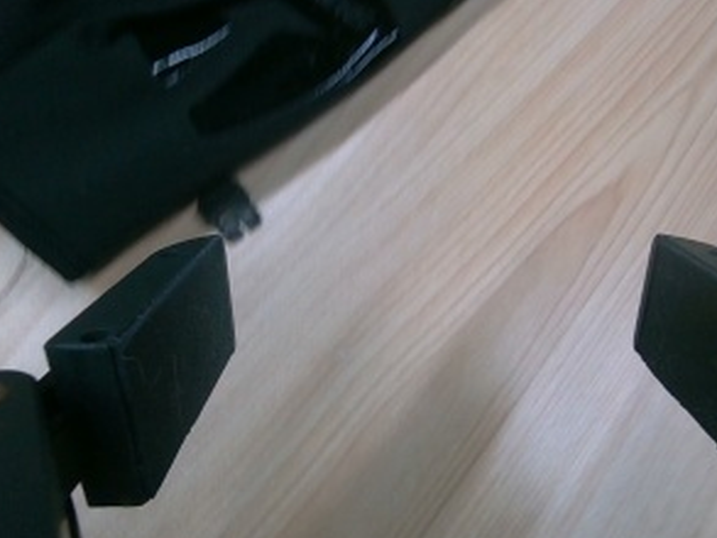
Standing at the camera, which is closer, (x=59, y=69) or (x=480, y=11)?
(x=59, y=69)

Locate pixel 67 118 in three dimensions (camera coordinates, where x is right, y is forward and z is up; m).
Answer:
(-0.071, 0.137, 0.037)

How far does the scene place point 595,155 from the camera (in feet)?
0.522

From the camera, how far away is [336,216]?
149 millimetres

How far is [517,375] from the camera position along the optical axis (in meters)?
0.136

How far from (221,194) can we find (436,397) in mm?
78

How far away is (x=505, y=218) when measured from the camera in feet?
0.495

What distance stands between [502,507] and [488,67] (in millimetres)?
130

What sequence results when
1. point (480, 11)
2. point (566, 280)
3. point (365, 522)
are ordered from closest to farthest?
1. point (365, 522)
2. point (566, 280)
3. point (480, 11)

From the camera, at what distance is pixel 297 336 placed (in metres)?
0.137

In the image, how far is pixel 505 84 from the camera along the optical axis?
16.6cm

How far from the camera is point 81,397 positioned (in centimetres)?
7.0

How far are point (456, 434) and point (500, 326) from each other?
3.1cm

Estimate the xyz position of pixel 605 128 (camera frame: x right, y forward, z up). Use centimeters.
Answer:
(7.8, 16.3, 4.5)

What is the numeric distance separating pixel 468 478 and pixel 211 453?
0.062 meters

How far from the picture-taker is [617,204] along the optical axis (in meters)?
0.154

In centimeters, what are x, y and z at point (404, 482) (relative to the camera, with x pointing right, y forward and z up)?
(1.1, 12.6, -5.1)

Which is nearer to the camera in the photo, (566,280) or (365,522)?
(365,522)

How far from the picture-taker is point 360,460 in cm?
12.8

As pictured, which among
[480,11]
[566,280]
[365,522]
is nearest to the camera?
[365,522]

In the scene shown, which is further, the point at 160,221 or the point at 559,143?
the point at 559,143

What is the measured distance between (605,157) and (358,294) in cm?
8.9

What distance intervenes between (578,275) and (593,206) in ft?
0.075
